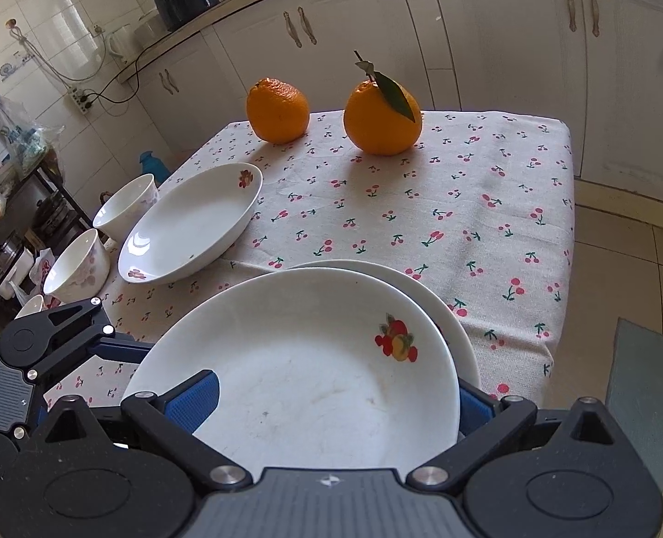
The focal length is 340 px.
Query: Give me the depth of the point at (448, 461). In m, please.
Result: 0.058 m from the camera.
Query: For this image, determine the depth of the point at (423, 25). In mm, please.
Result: Looks like 745 mm.
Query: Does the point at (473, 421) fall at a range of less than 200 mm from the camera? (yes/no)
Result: yes
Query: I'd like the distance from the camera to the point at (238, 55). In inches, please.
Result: 43.6 in, roughly.
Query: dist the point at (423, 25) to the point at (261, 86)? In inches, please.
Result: Looks like 25.8 in.
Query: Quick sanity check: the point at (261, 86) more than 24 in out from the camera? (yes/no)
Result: no
